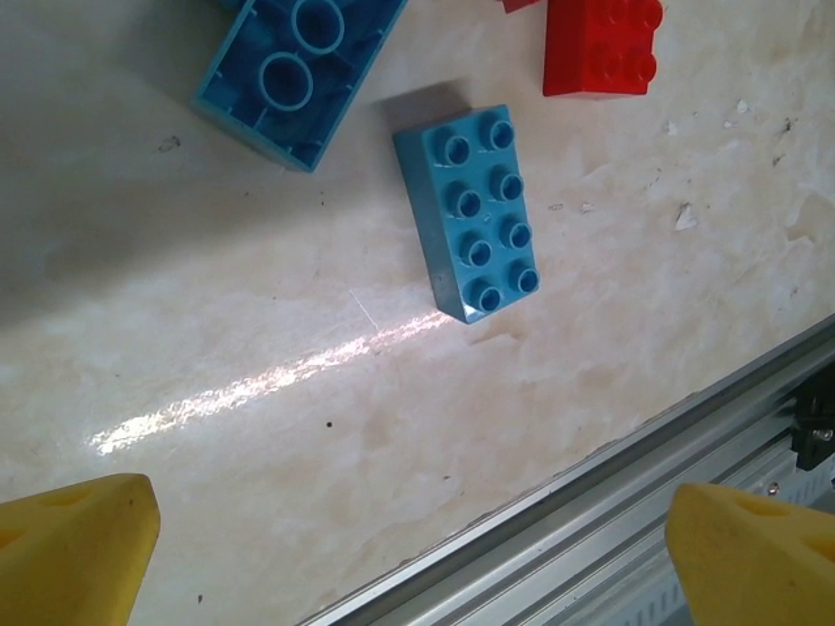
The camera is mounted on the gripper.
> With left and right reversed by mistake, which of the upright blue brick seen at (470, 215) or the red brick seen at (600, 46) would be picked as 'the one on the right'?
the upright blue brick
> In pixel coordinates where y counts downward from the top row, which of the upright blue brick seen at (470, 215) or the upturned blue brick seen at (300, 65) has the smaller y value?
the upturned blue brick
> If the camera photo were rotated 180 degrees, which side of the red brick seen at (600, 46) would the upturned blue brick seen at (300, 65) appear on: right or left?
right
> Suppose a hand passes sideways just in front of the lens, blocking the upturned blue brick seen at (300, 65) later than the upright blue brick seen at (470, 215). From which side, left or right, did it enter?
right
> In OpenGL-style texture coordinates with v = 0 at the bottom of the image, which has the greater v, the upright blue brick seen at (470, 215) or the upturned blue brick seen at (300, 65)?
the upturned blue brick
